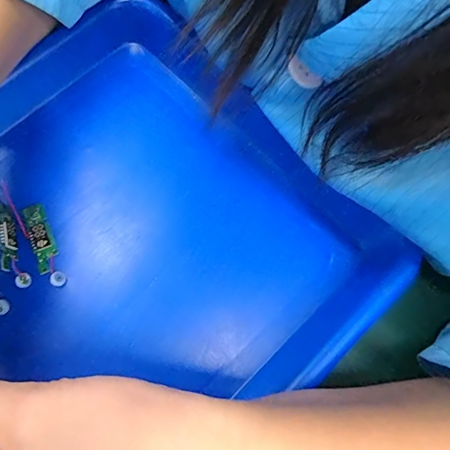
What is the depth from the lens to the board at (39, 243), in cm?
22.4
